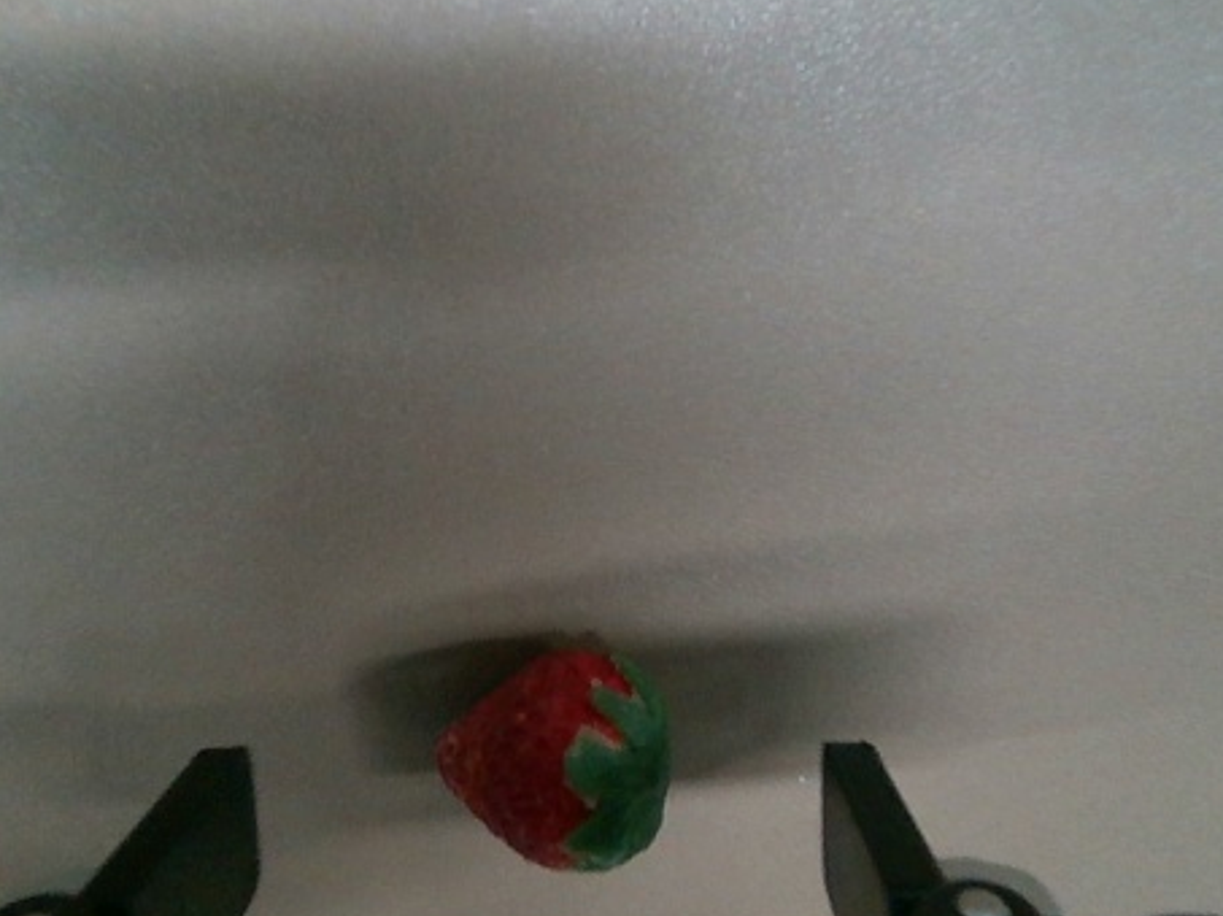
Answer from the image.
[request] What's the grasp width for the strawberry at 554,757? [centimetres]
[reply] Around 3.1 centimetres across.
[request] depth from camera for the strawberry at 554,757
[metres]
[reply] It's 0.147 metres away.
